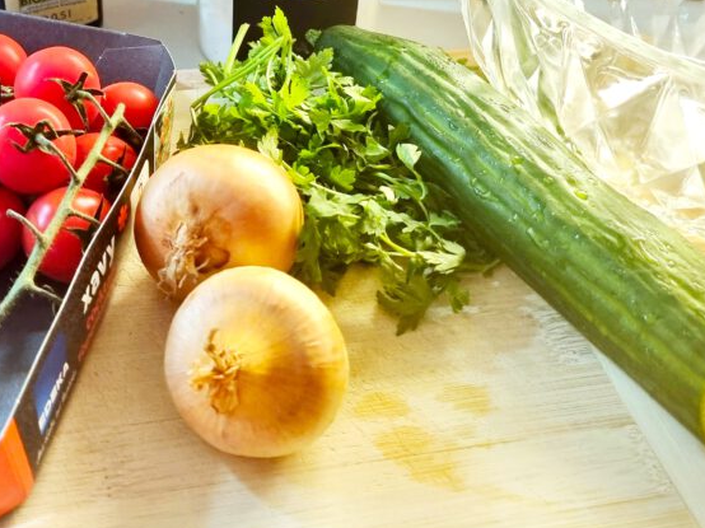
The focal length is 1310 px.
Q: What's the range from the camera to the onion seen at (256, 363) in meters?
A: 0.490 m
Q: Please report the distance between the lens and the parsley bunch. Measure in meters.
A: 0.585 m
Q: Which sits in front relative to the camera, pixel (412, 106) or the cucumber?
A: the cucumber
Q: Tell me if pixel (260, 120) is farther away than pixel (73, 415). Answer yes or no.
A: yes
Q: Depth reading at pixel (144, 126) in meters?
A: 0.594 m
